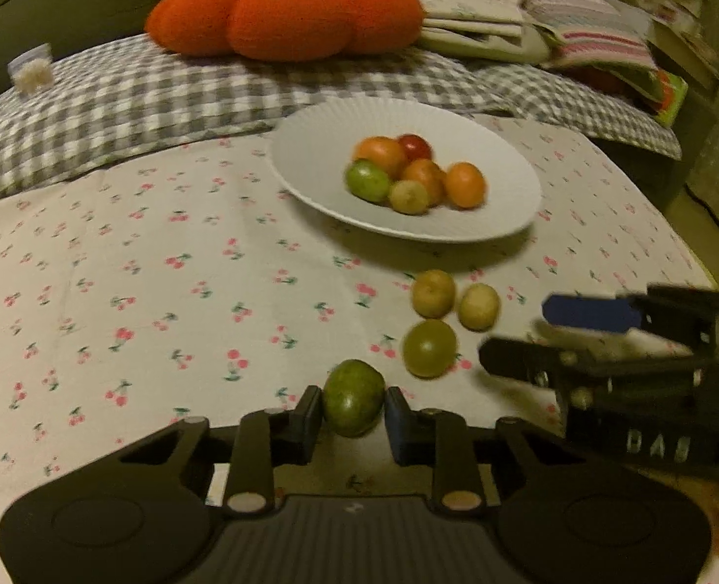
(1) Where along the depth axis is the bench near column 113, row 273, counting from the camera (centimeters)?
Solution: 21.3 centimeters
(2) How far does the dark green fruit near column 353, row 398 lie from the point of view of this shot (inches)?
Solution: 5.7 inches
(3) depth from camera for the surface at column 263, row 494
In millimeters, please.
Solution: 62 millimeters
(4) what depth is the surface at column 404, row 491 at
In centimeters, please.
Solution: 14.9 centimeters
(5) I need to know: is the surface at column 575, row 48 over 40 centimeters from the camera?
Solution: Yep
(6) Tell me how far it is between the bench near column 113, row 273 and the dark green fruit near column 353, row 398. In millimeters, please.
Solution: 191 millimeters
